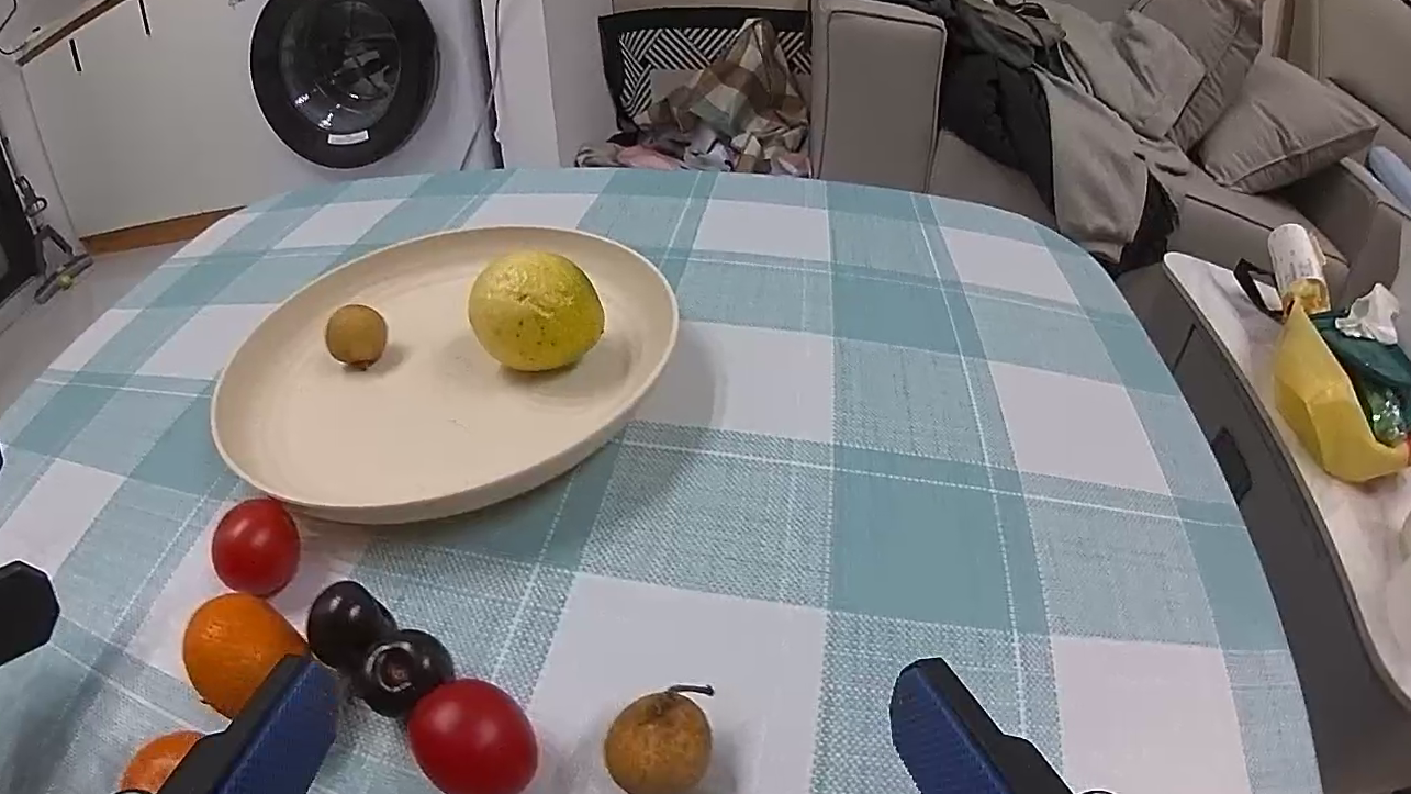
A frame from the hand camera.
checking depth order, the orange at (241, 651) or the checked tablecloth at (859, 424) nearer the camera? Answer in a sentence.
Comparing the orange at (241, 651) with the checked tablecloth at (859, 424), the nearer to the camera is the orange.
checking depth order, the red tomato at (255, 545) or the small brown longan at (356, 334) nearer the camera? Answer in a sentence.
Comparing the red tomato at (255, 545) with the small brown longan at (356, 334), the nearer to the camera is the red tomato.
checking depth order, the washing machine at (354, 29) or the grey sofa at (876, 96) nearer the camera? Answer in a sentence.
Comparing the washing machine at (354, 29) with the grey sofa at (876, 96), the nearer to the camera is the grey sofa.
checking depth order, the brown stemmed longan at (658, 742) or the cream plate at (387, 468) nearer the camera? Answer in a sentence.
Comparing the brown stemmed longan at (658, 742) with the cream plate at (387, 468), the nearer to the camera is the brown stemmed longan.
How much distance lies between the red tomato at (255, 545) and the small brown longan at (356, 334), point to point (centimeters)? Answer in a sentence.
Measured point to point, the red tomato at (255, 545) and the small brown longan at (356, 334) are 12 cm apart.
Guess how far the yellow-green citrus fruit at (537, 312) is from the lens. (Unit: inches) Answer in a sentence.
The yellow-green citrus fruit at (537, 312) is at a depth of 10 in.
